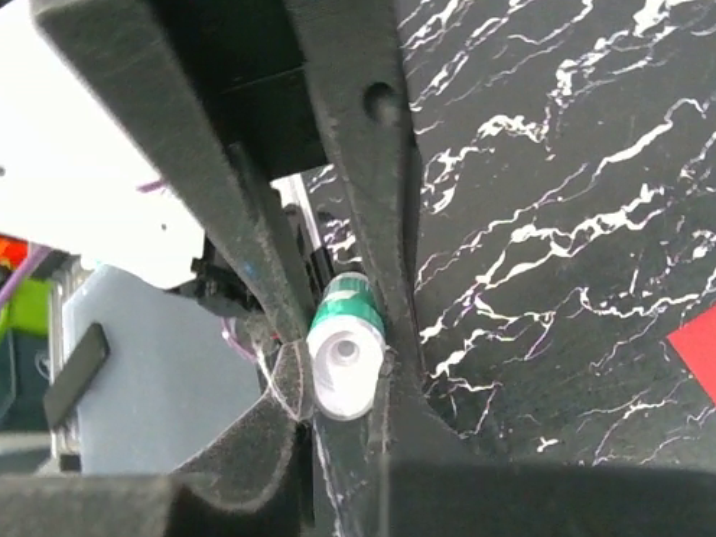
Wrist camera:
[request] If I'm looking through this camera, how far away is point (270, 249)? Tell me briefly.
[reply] Approximately 16 cm.
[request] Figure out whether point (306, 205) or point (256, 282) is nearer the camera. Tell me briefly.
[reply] Going with point (256, 282).
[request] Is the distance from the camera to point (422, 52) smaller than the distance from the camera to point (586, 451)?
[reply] no
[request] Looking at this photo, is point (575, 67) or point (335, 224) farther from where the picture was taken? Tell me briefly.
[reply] I think point (335, 224).
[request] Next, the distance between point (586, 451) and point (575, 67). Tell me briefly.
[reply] 30 cm or so.
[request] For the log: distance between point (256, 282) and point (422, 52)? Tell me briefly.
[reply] Close to 51 cm.
